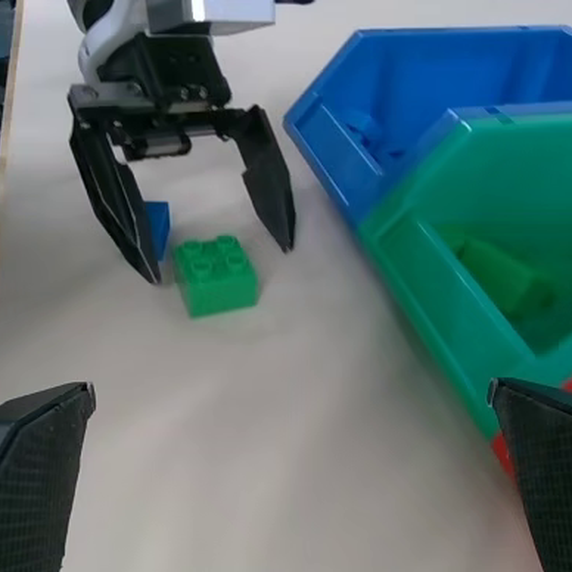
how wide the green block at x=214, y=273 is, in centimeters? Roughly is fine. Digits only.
3
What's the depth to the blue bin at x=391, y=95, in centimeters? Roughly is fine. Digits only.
34
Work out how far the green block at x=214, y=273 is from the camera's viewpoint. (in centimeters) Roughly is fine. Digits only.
26
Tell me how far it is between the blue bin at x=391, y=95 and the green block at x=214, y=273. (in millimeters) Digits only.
169
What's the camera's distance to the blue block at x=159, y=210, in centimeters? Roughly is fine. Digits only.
28
